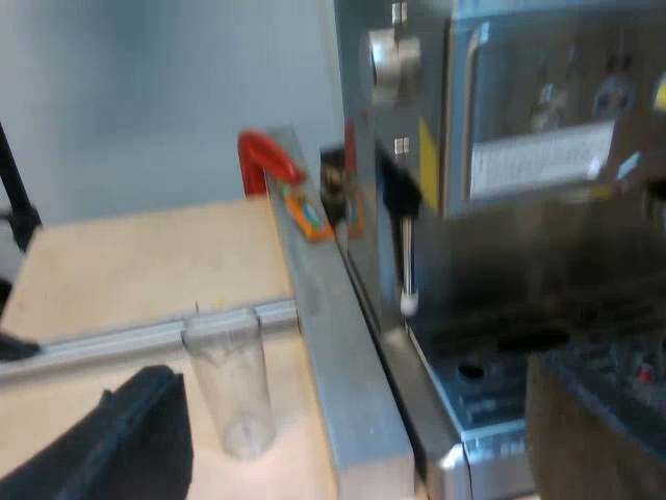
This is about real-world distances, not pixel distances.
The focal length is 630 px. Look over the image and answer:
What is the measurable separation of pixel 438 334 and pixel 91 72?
0.947 m

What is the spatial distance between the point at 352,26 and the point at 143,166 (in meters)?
0.938

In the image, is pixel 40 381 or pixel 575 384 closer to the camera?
pixel 575 384

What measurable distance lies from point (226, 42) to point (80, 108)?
300 millimetres

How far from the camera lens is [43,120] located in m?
1.187

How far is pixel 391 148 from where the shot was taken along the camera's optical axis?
366 millimetres

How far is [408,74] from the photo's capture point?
1.030 feet

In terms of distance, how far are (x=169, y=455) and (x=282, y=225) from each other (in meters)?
0.529

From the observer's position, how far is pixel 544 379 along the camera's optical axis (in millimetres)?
110

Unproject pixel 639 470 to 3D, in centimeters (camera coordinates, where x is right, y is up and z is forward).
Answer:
(3.8, -2.6, 8.0)

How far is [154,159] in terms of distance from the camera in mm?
1261

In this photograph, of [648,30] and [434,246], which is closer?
[648,30]

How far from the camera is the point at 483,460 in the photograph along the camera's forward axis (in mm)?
389

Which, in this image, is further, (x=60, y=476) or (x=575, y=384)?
(x=575, y=384)

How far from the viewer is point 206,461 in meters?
0.461

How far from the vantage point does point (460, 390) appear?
428mm

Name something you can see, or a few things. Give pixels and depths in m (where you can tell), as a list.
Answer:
- slotted drip tray (500,391): 0.425 m
- thin steam wand (406,260): 0.443 m
- espresso machine (520,125): 0.281 m
- grey metal beam (343,354): 0.471 m
- metal rail (125,339): 0.540 m
- clear measuring glass (234,380)

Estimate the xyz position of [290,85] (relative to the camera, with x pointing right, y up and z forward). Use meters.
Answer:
(-0.097, 0.348, 1.220)
